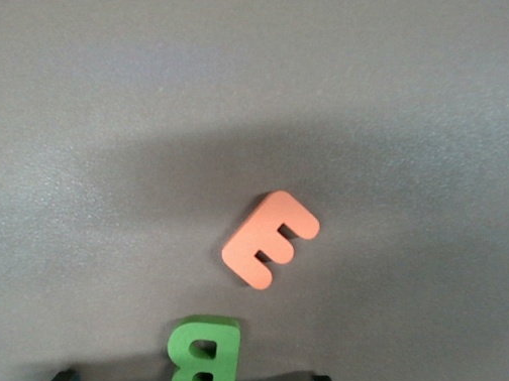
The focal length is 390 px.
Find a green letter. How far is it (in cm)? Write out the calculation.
Pixel: (203, 378)
Endpoints: (169, 355), (236, 364)
Size in pixels = sqrt((236 - 169)^2 + (364 - 355)^2) = 68 px
Physical size: about 2.5 cm
Depth = focal length * physical size / size in pixels = 390 * 2.5 / 68 = 14.3 cm
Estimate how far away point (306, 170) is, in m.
0.140
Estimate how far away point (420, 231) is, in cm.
14.4
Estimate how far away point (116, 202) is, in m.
0.141
